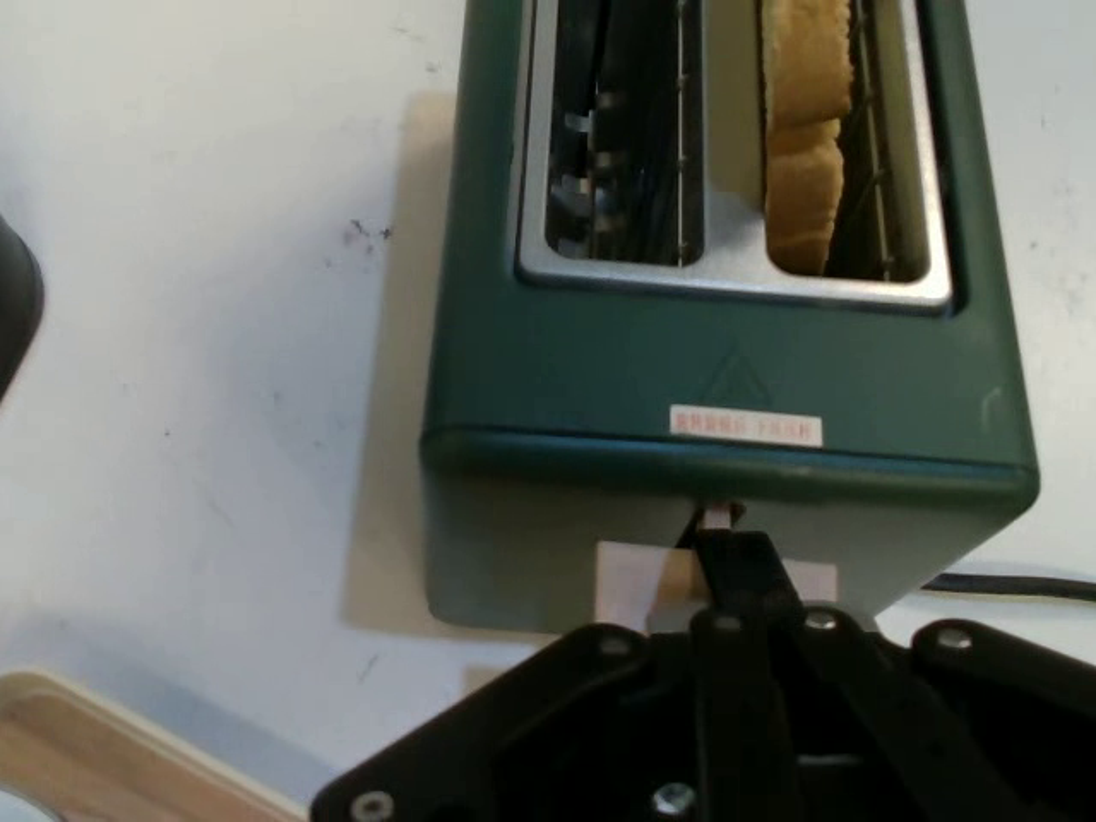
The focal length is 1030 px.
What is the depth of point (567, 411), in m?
0.20
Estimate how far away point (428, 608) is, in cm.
33.0
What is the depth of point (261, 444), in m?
0.36
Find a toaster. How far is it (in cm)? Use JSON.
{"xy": [634, 372], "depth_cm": 20.7}
